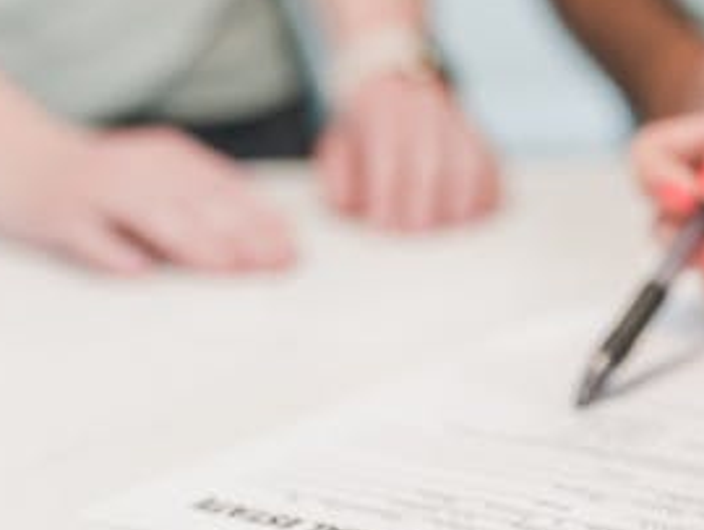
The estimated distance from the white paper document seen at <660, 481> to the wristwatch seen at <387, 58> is 19.1 inches.
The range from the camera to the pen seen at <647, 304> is 35.9 inches.
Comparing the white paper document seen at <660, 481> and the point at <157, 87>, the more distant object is the point at <157, 87>.
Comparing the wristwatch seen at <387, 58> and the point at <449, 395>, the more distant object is the wristwatch seen at <387, 58>.
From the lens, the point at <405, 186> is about 44.7 inches away.
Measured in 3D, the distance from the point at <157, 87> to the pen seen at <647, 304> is 17.3 inches.
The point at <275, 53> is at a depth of 52.6 inches.
